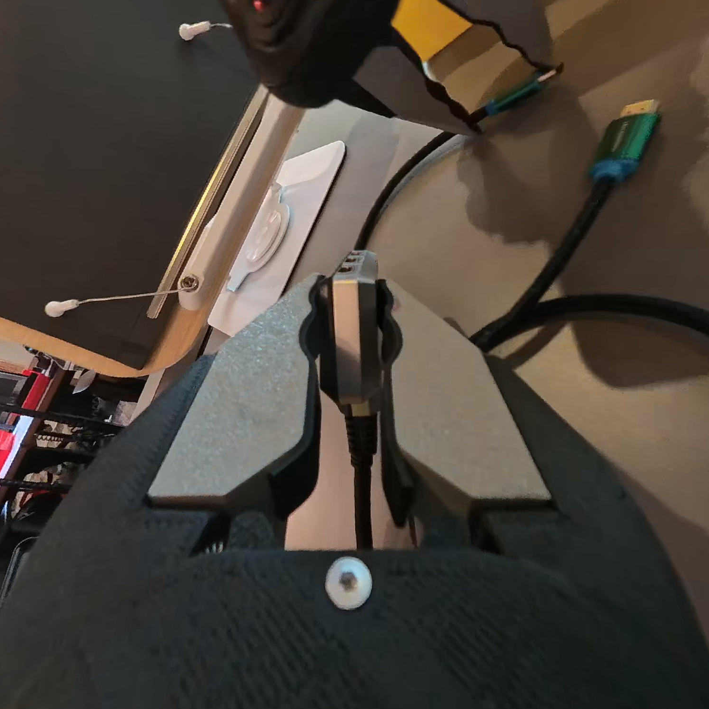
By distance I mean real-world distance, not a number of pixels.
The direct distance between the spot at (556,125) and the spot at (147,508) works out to 24.1cm.
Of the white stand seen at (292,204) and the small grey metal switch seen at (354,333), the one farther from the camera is the white stand.
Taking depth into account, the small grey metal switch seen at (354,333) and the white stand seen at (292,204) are 33.6cm apart.
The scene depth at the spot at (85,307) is 25.5cm.
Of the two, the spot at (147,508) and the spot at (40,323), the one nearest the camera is the spot at (147,508).
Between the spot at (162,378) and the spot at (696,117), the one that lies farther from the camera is the spot at (162,378).
